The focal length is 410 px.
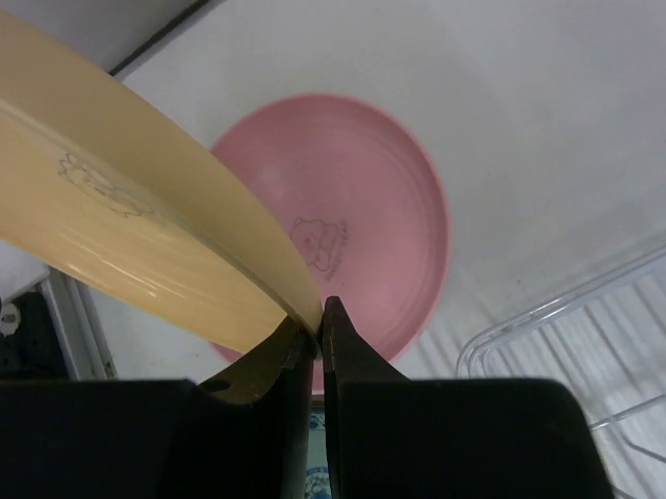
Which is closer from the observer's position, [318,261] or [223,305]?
[223,305]

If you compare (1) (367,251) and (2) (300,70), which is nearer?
(1) (367,251)

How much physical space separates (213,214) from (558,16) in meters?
0.328

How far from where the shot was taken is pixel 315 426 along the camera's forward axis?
0.044m

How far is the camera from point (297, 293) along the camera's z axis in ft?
0.362

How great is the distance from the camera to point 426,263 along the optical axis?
0.265 metres

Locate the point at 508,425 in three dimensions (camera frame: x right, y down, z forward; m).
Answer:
(0.013, 0.013, 0.029)

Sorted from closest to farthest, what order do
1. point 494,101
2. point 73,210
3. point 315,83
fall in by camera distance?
1. point 73,210
2. point 494,101
3. point 315,83

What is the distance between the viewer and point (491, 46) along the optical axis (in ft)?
0.997

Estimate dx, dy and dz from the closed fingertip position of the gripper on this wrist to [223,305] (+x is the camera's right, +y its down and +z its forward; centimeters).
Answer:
(-4.2, 0.5, 3.2)

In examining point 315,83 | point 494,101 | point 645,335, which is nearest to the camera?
point 645,335

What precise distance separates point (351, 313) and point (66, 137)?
229mm

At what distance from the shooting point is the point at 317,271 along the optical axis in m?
0.292

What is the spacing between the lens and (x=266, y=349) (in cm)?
9.3

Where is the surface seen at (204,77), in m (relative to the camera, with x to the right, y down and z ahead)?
(-0.116, -0.160, 0.373)

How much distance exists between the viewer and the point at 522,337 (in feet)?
0.872

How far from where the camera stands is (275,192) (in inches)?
12.21

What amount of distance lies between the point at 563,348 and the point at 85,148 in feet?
0.923

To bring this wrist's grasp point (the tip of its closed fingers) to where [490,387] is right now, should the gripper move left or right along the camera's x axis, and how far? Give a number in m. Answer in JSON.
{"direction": "right", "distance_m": 0.018}

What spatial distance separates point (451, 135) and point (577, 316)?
0.152m

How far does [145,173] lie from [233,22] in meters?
0.365

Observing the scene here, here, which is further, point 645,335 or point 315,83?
point 315,83

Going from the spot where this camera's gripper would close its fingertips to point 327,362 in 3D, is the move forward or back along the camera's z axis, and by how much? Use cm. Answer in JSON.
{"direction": "back", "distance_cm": 6.1}

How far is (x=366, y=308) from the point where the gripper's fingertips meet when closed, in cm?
13.3

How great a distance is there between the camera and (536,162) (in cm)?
28.1

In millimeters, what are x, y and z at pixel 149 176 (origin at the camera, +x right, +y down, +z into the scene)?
(-34, -14, 76)
